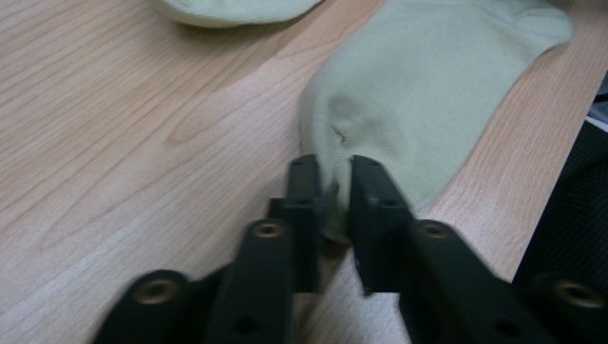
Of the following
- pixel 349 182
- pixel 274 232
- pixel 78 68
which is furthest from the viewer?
pixel 78 68

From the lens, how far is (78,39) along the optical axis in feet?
0.416

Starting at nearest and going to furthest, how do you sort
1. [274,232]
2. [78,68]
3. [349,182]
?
[274,232] < [349,182] < [78,68]

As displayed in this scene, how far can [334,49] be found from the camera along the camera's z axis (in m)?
0.143

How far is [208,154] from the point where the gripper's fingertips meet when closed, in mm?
47

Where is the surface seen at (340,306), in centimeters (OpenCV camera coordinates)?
(1.2, 4.3, 9.9)

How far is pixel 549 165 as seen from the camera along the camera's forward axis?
13.3 cm

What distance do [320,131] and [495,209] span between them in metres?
0.078

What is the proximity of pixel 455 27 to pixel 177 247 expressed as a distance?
15.3 centimetres

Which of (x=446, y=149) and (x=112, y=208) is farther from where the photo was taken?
(x=446, y=149)

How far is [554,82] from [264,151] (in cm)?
14.9

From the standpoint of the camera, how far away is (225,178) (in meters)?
0.111

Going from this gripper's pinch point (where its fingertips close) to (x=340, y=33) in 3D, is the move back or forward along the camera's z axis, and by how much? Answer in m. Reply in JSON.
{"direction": "forward", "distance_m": 0.034}

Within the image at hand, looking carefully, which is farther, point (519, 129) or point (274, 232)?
point (519, 129)

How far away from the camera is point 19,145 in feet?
0.348

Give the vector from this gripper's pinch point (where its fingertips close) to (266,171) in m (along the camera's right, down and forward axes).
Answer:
(-0.024, -0.008, 0.001)

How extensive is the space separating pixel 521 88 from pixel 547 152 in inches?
1.37

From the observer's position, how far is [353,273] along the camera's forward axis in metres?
0.103

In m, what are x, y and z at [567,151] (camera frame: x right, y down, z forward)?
(0.117, -0.009, 0.137)

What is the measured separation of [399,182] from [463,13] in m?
0.109

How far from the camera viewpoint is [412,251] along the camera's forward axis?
6.7 cm

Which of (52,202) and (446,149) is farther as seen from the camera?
(446,149)

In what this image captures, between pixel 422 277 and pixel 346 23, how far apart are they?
129mm

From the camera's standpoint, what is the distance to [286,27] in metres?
0.145

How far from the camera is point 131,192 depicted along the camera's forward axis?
105mm

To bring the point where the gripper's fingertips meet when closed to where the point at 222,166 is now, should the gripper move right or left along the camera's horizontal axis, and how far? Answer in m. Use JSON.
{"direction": "left", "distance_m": 0.039}

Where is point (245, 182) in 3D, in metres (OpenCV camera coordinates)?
(-0.021, 0.004, 0.112)
